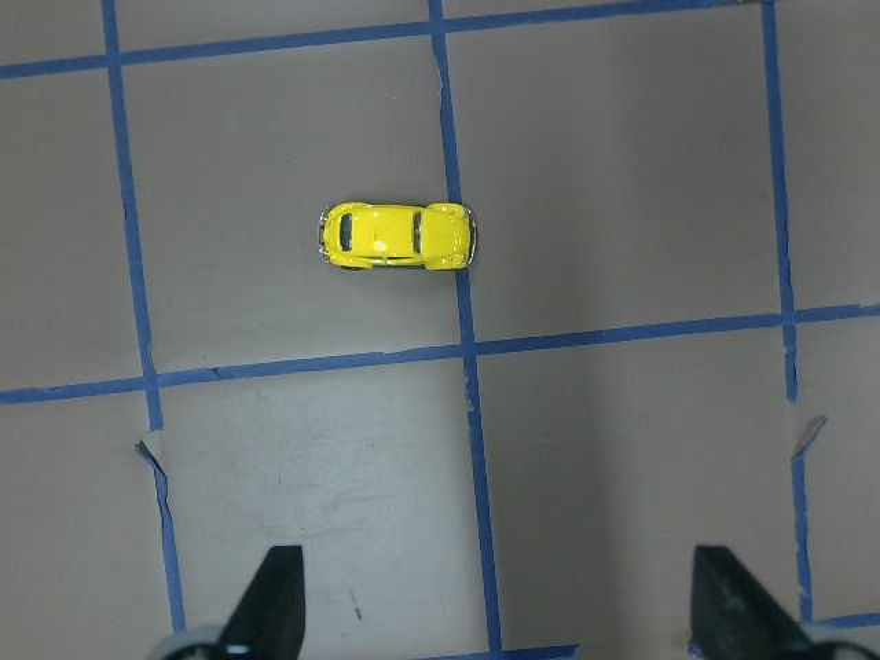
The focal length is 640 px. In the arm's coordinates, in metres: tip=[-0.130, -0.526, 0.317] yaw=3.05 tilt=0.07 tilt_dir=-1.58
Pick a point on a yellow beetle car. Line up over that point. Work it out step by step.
Yellow beetle car: at (362, 234)
Spot straight below the gripper: (463, 390)
Offset right in the picture: about -0.071 m
Offset up in the picture: about 0.116 m
Picture right, in the arm's axes = (cos(yaw), sin(yaw)) = (cos(3.05), sin(3.05)) = (-0.996, 0.091)
Picture up, in the arm's axes = (-sin(yaw), cos(yaw)) = (-0.091, -0.996)
Move = offset right * picture right + offset up * picture up = -0.071 * (-0.996, 0.091) + 0.116 * (-0.091, -0.996) = (0.060, -0.122) m
Goal = tip + move = (-0.130, -0.526) + (0.060, -0.122) = (-0.070, -0.648) m
Distance to move = sqrt(0.060^2 + (-0.122)^2) = 0.136 m
Lined up before moving (within 0.02 m)? 0.136 >= 0.02, so no
